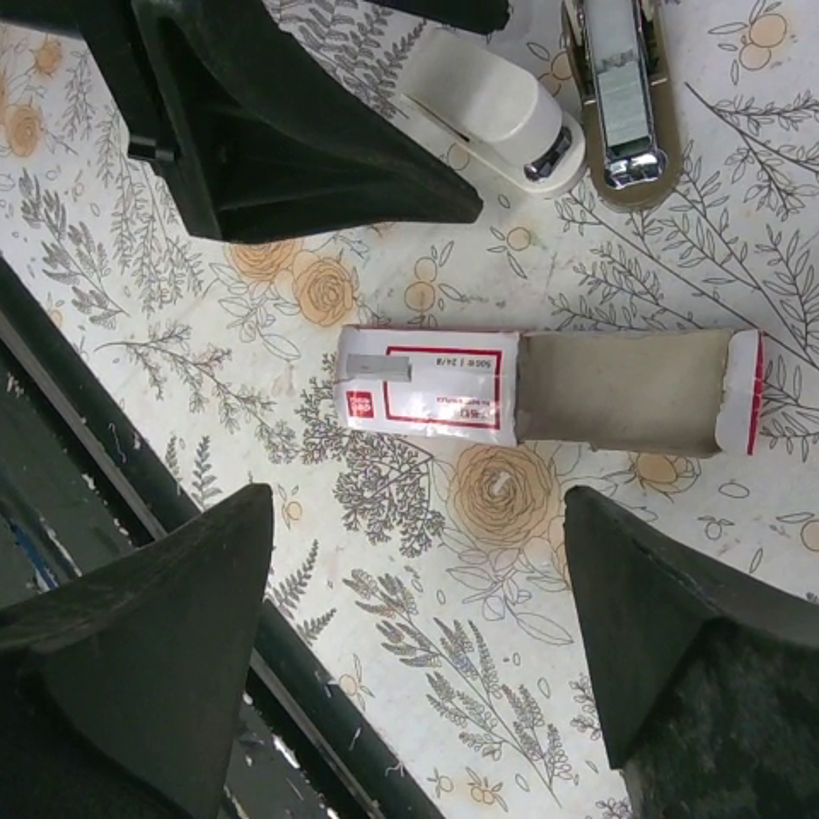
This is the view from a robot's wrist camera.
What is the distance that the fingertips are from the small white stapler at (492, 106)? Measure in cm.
11.6 cm

